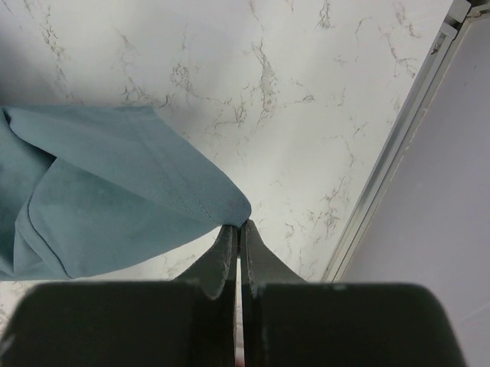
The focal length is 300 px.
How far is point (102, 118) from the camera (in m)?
0.23
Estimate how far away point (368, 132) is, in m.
0.34
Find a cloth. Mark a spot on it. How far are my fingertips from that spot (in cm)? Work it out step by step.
Where the fingertips would meet: at (239, 226), depth ≈ 14.9 cm
Cloth: at (104, 190), depth ≈ 22.7 cm
Ahead = object depth - fingertip depth = 22.7 - 14.9 = 7.8 cm
Right of the fingertips ≈ -10.4 cm
Down from the fingertips ≈ -1.6 cm
Straight-line distance = √(ahead² + right² + down²) = √(7.8² + (-10.4)² + (-1.6)²) = 13.1 cm
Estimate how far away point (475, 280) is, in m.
0.29
